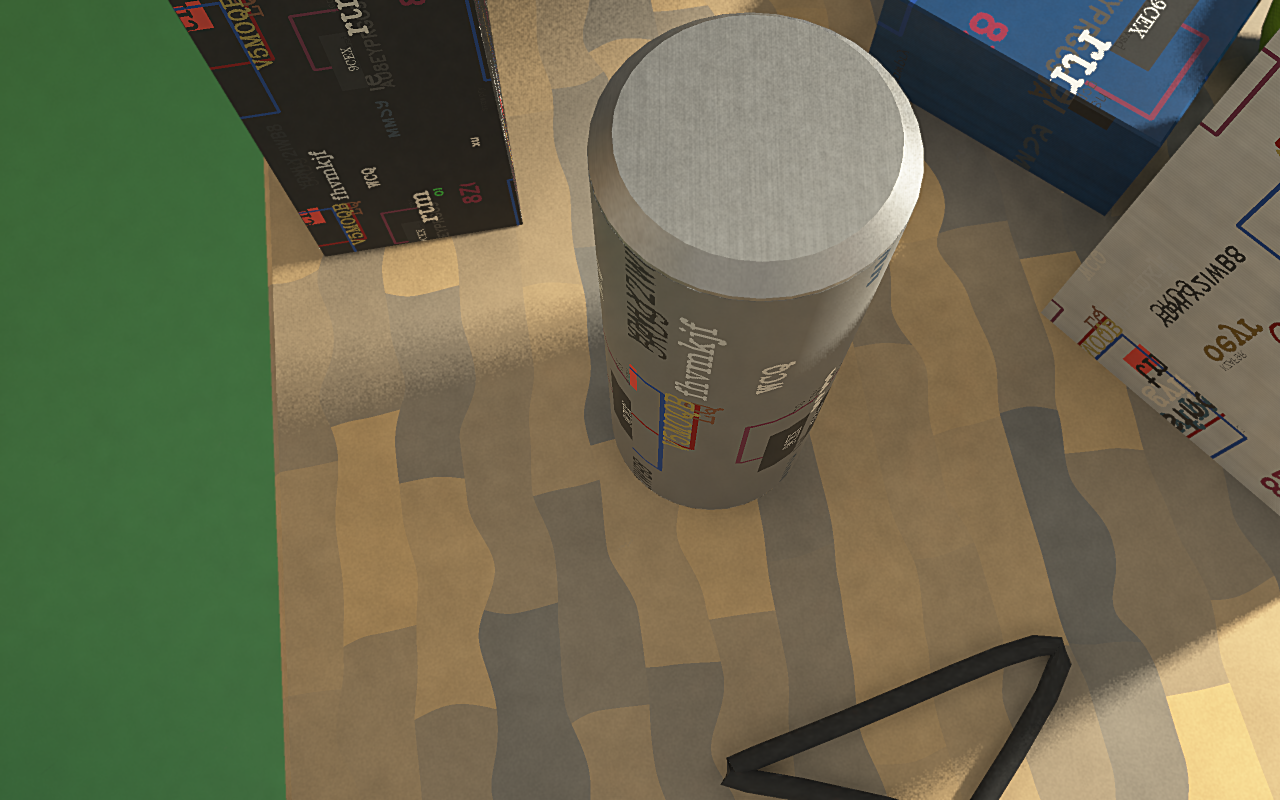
I need to know which is nearer the camera, the point at (680,266) or the point at (1127,377).
Answer:
the point at (680,266)
How far is the can located at (740,241) from me, looking through this camera? Don't use digits.
Answer:
fifteen centimetres
Distance of the point at (634,263) from the lens? Don't use digits.
Answer:
sixteen centimetres
